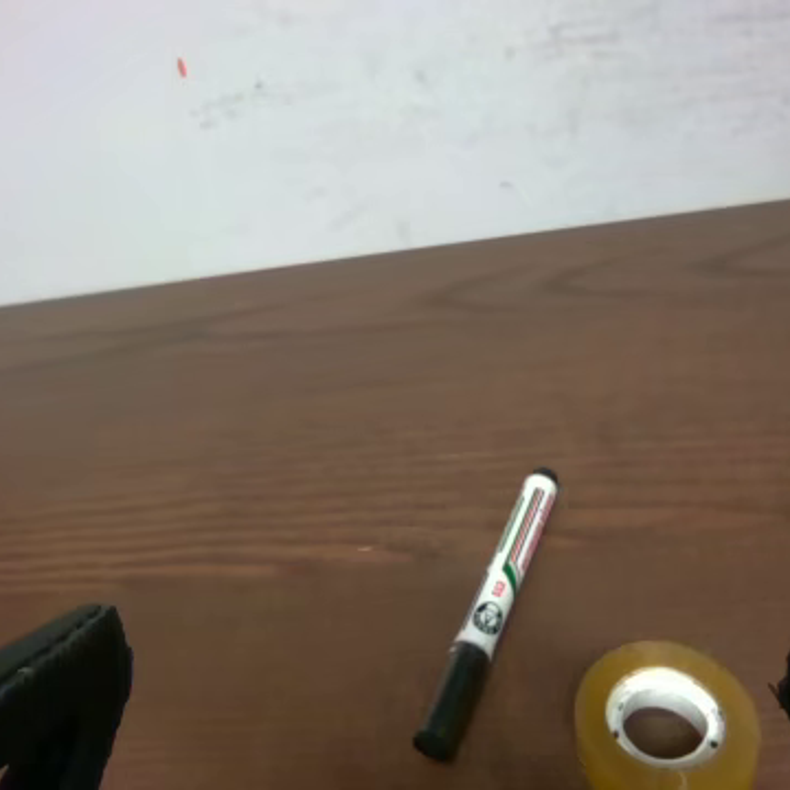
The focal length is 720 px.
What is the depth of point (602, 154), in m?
0.560
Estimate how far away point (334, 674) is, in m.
0.274
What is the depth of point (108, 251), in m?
0.610
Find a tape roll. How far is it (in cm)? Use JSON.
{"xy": [652, 683], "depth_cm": 23.2}
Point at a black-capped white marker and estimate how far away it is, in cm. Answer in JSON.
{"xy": [472, 650], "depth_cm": 25.8}
